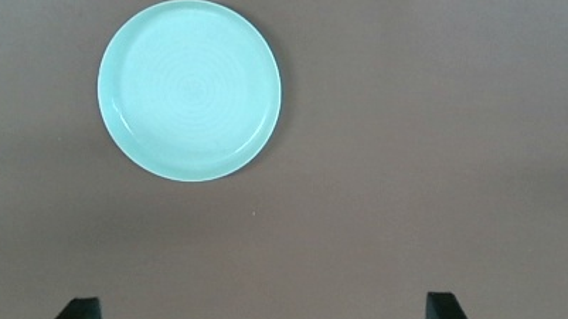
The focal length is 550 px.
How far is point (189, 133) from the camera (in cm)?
56.9
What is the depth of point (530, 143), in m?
0.571
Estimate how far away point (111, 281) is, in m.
0.594
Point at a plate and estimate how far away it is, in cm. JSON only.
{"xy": [187, 75], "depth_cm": 56.2}
